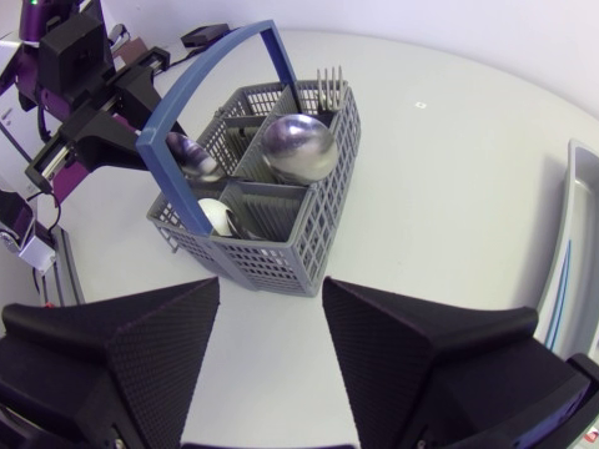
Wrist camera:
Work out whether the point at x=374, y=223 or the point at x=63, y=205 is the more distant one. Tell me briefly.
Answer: the point at x=63, y=205
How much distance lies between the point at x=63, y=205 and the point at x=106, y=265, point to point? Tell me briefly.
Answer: They're about 34.8 cm apart.
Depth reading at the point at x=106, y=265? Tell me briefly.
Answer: I'd say 38.1 cm.
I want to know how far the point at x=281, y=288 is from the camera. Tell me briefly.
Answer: About 26.8 cm from the camera.
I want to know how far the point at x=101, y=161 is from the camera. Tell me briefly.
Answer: About 17.9 cm.
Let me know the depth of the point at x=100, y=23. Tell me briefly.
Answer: Somewhere near 11.9 cm.
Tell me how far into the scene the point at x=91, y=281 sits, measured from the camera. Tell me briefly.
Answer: About 37.0 cm from the camera.
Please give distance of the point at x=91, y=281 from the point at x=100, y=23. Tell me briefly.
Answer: I get 40.1 cm.
